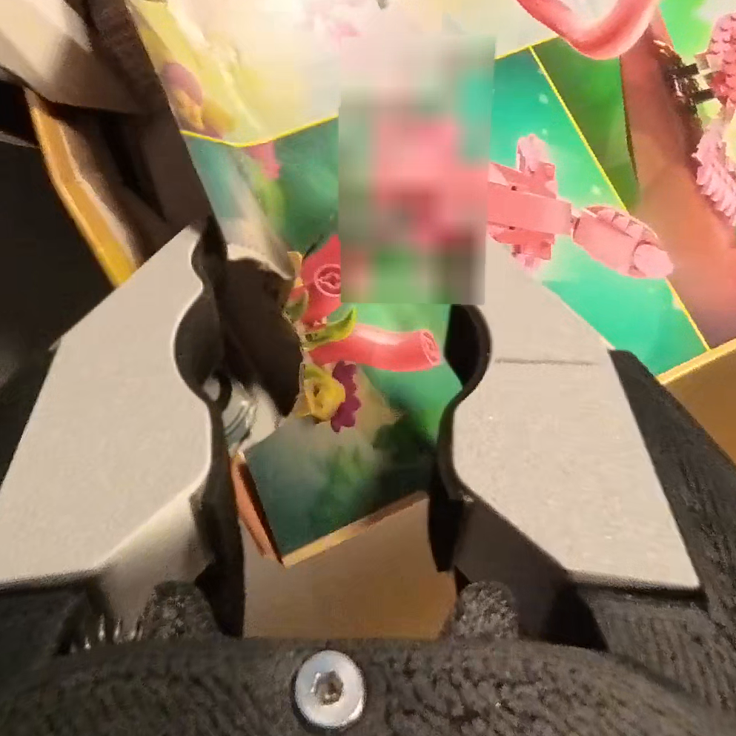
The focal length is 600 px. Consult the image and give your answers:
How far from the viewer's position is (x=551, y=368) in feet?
0.302

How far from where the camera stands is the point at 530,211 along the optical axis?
0.506ft

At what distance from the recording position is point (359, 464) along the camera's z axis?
0.134 metres

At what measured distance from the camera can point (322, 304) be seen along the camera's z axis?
133 mm

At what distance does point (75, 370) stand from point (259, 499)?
0.052 meters

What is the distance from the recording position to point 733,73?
18.0cm

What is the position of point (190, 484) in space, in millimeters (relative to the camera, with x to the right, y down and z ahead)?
(-22, 13, 73)

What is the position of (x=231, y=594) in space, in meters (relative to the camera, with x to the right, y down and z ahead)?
(-0.042, 0.065, 0.188)

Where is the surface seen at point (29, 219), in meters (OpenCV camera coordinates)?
(-0.107, -0.048, 0.177)

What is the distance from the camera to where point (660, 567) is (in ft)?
0.227

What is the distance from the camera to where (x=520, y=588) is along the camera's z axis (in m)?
0.073

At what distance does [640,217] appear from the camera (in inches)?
6.45

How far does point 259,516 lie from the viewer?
13.0 centimetres
